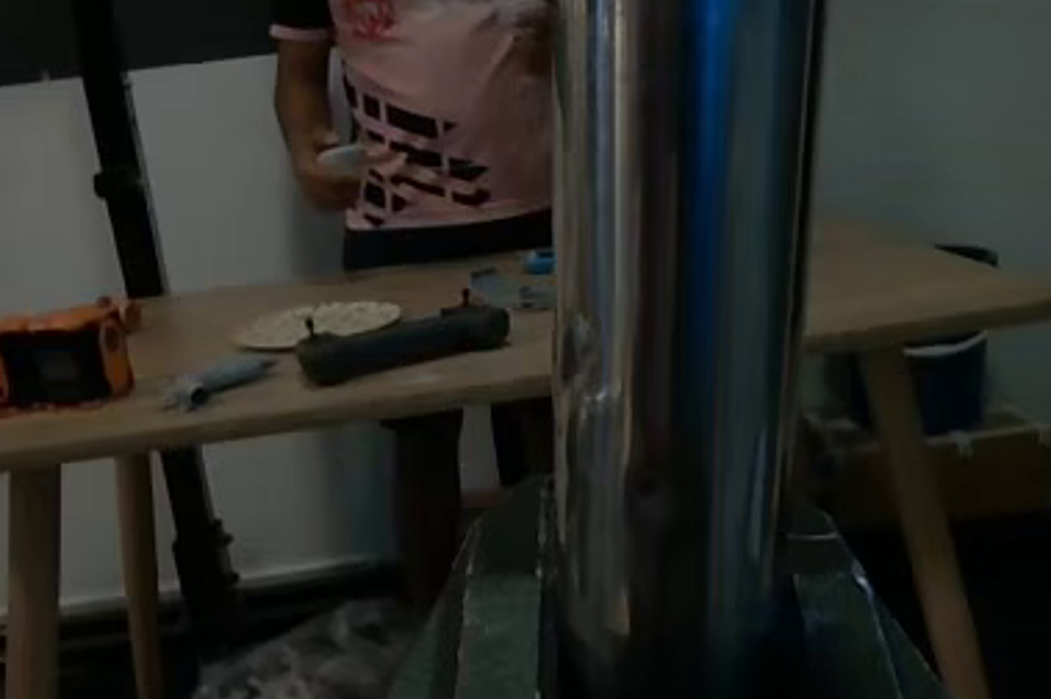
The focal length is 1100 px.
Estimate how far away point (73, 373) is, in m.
0.951
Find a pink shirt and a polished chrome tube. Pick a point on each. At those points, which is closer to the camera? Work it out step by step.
Pink shirt: pixel (450, 104), depth ≈ 139.2 cm
Polished chrome tube: pixel (719, 95), depth ≈ 6.6 cm
Depths: 6.6 < 139.2
Closer to the camera: polished chrome tube
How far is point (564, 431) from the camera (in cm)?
7.5
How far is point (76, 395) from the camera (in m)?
0.956
